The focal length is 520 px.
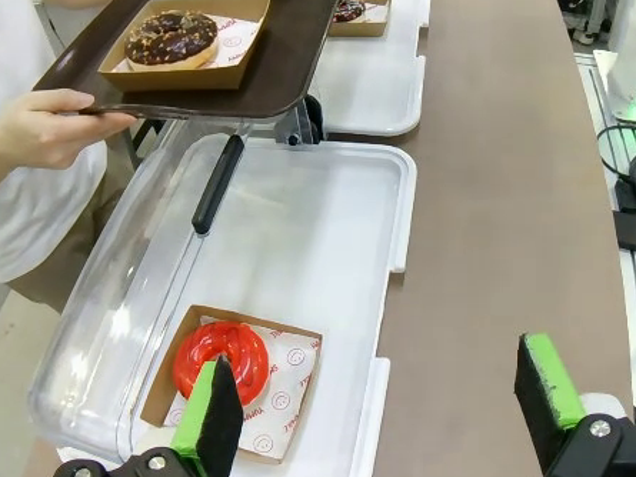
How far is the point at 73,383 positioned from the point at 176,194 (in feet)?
0.87

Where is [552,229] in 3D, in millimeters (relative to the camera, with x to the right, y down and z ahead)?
(273, -8, 564)

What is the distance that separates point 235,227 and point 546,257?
1.180 ft

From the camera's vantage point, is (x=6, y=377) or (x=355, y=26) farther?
(x=6, y=377)

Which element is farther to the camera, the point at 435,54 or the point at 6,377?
the point at 6,377

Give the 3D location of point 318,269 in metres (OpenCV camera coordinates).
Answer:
(0.000, 0.033, 0.558)

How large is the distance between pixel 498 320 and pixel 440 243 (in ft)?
0.36

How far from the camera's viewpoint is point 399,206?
1.883 feet

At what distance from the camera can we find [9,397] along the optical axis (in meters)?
1.43

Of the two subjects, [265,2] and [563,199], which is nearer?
[265,2]

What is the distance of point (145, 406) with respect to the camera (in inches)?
18.03

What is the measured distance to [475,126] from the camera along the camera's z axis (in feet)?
2.21

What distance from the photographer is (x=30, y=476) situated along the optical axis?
0.44 meters

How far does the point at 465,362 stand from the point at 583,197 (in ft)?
0.90

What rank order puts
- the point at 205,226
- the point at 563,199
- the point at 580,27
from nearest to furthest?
the point at 205,226 < the point at 563,199 < the point at 580,27

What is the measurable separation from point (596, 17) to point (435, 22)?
1866 millimetres

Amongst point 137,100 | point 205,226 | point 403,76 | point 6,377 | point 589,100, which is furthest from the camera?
point 6,377

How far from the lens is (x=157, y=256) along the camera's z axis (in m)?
0.58

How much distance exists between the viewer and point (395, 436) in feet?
1.47

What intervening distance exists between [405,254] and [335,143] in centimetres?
18.8

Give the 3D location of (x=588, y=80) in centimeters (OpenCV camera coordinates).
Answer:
(55.7, -31.9, 93.3)

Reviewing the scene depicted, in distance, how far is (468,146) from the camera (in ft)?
2.14

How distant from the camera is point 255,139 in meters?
0.67
